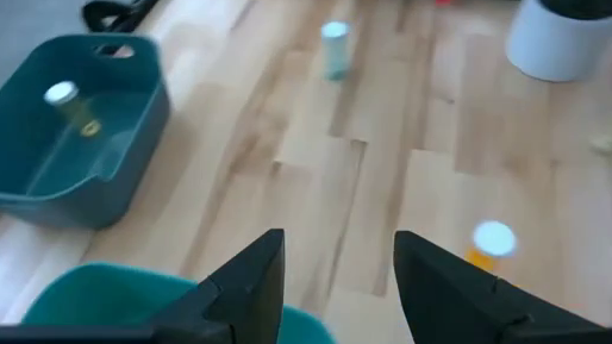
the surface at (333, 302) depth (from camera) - 305 mm
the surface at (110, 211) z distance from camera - 346 mm
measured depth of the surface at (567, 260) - 307 mm
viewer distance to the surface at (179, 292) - 264 mm
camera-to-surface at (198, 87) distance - 463 mm
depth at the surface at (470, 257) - 307 mm
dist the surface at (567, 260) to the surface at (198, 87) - 412 mm
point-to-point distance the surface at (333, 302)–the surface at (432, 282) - 240 mm
